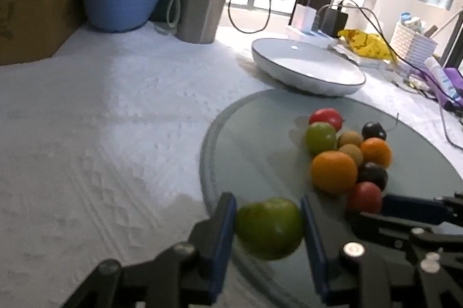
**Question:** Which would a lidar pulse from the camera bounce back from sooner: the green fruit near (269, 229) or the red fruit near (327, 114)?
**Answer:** the green fruit

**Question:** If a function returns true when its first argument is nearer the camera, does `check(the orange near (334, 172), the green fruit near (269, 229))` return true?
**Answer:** no

